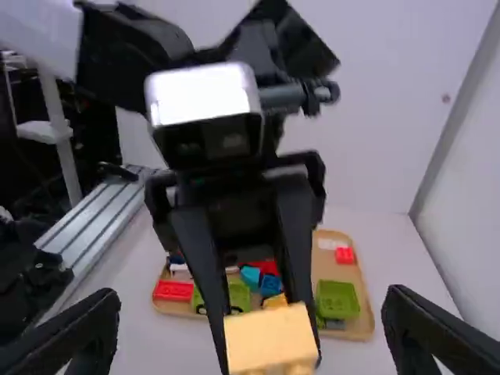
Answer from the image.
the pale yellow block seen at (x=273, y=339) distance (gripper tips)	2.7 cm.
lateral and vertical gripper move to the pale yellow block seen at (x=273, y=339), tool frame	Right by 0.8 cm; down by 2.5 cm.
